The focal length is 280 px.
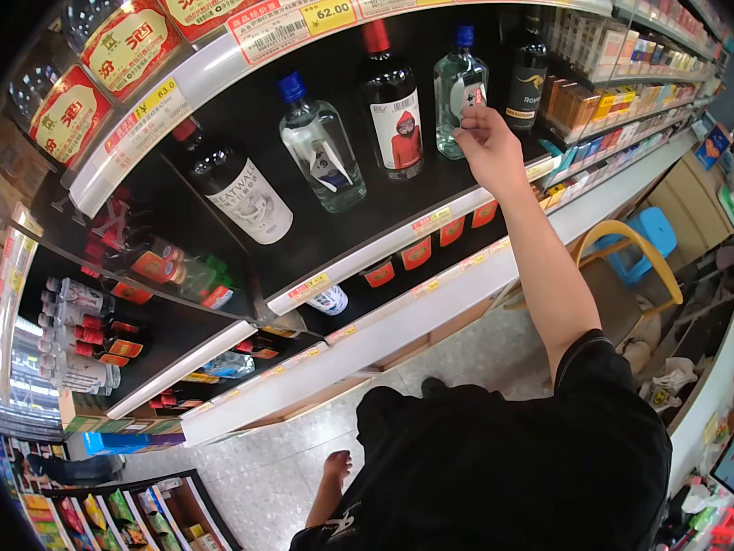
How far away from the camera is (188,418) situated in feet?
2.171

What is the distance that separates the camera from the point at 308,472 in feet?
3.945

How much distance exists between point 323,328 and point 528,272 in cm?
49.4

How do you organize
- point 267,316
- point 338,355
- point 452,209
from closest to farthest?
1. point 452,209
2. point 267,316
3. point 338,355

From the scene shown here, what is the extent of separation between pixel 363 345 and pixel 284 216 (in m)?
0.401

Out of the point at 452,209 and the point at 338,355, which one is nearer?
the point at 452,209

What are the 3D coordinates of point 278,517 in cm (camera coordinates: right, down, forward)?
(-57.2, 142.5, 114.8)

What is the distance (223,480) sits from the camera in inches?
51.46

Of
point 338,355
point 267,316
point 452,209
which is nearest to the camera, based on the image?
point 452,209

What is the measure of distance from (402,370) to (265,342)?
0.940 m

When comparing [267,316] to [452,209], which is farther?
[267,316]

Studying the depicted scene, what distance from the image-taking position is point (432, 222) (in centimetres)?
40.1

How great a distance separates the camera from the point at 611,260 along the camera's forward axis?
3.616ft

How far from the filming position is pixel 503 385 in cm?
122.9

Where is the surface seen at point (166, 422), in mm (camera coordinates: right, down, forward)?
(-664, 460, 644)

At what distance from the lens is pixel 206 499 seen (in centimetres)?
122.0

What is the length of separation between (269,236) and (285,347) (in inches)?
15.22

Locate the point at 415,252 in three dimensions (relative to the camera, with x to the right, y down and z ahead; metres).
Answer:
(0.102, -0.049, 0.585)

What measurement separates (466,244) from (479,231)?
5.2 centimetres

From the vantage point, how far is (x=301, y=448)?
133.5 centimetres

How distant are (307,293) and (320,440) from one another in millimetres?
1263

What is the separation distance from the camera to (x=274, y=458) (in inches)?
52.68
